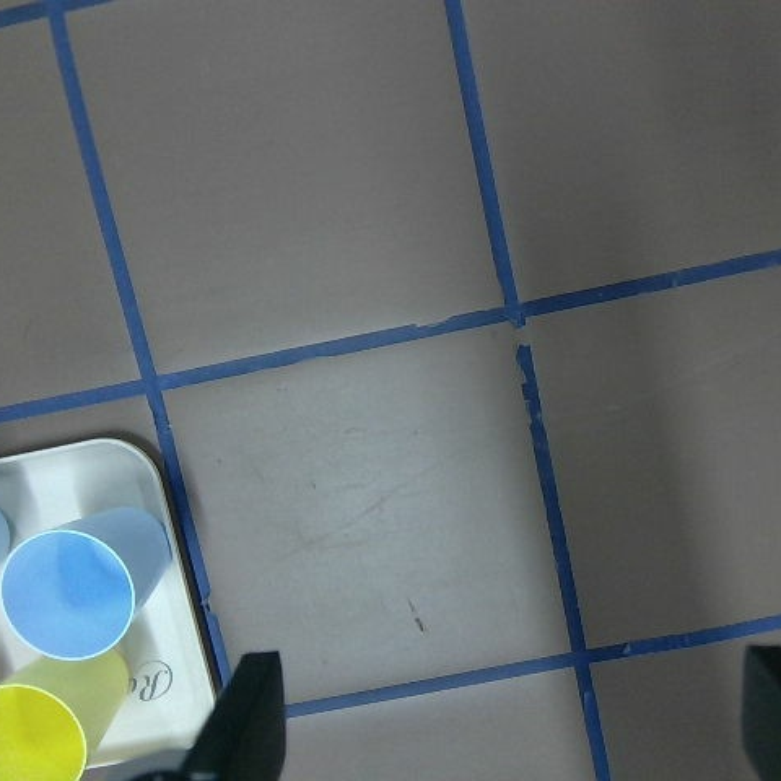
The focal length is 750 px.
Query: If I wanted my jaws lined up with the IKEA cup at <34, 728>, how far would I slide sideways? No need to be exact. Answer in a sentence.
Result: The left-right offset of the IKEA cup at <34, 728> with respect to the end effector is 26 centimeters left.
Query: What distance lies between the tray at <43, 488> and the tips of the gripper? No need to be exact. Answer in a sentence.
Result: From the fingertips, the distance to the tray at <43, 488> comes to 44 centimeters.
Query: What forward advance puts the fingertips level with the IKEA cup at <34, 728>? No need to be exact. Answer in a sentence.
Result: Projected onto the approach axis, the distance from the fingertips to the IKEA cup at <34, 728> comes to 26 centimeters.
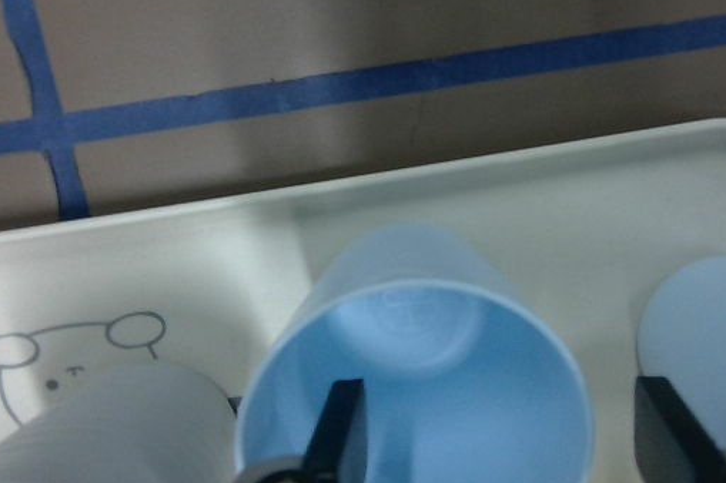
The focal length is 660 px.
Query: If I wanted my jaws lined up with the tray at <194, 284>, how far would I slide sideways? No need to be exact. Answer in a sentence.
Result: The left-right offset of the tray at <194, 284> with respect to the end effector is 10 centimeters left.
Query: What distance lies between the cup at <479, 418> and the tips of the gripper? No need to be exact. Answer in a sentence.
Result: From the fingertips, the distance to the cup at <479, 418> comes to 5 centimeters.
Query: What forward advance puts the fingertips level with the tray at <194, 284>? No need to be exact. Answer in a sentence.
Result: Projected onto the approach axis, the distance from the fingertips to the tray at <194, 284> comes to 7 centimeters.
